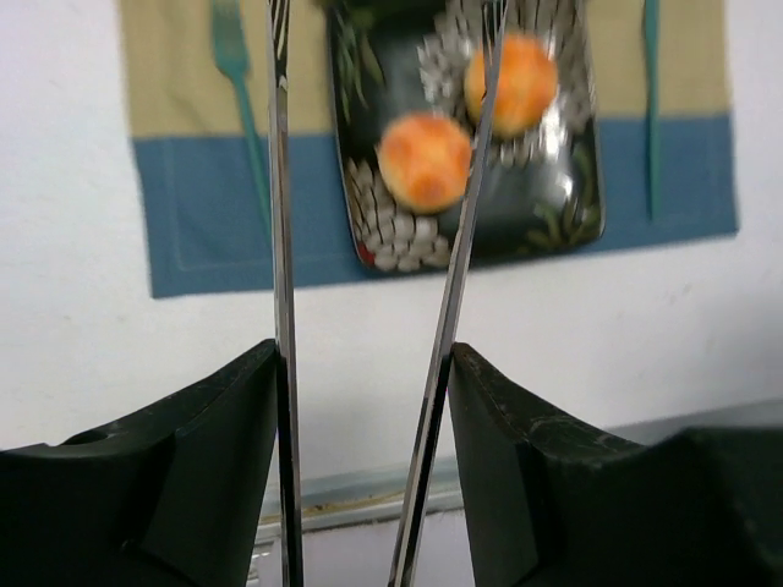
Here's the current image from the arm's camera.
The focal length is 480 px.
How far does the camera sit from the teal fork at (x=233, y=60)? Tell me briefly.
Looks like 32.9cm.
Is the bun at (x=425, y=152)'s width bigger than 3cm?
yes
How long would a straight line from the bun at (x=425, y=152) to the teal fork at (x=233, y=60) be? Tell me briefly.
Roughly 14.9cm in a straight line.
